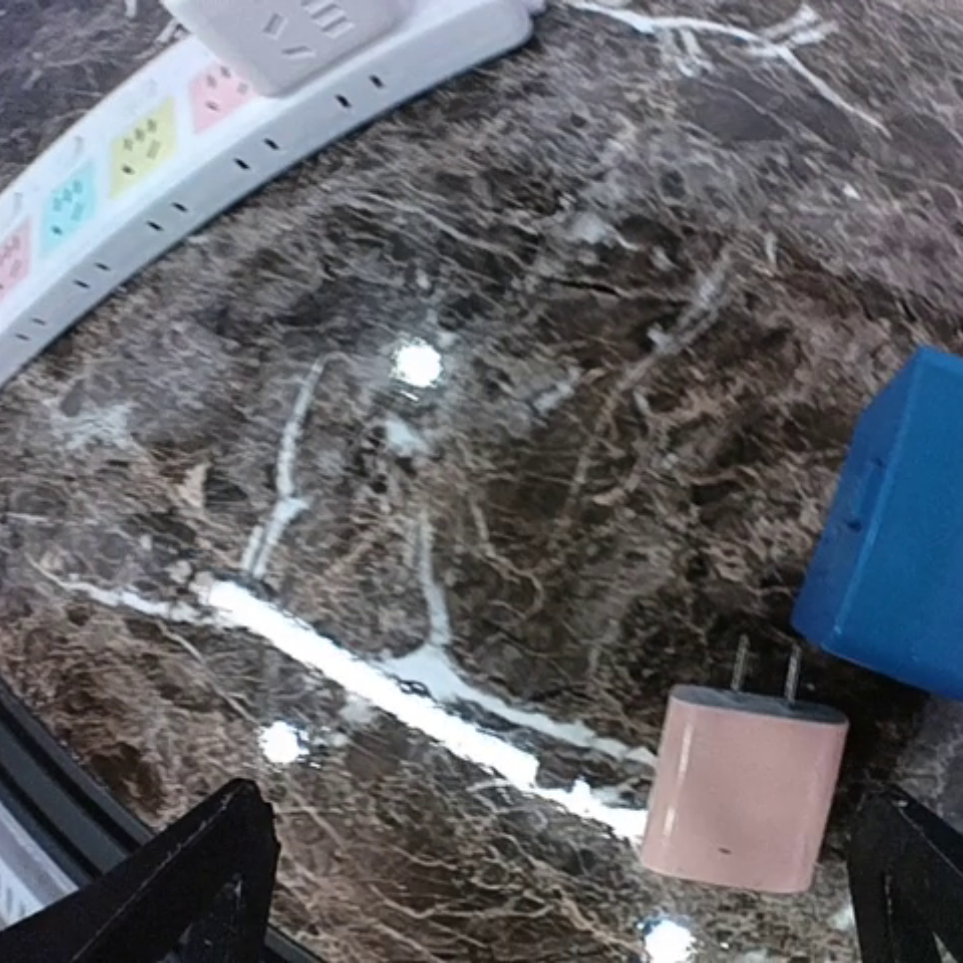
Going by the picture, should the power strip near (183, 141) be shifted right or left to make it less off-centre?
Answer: Right
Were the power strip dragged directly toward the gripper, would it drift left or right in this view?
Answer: Right
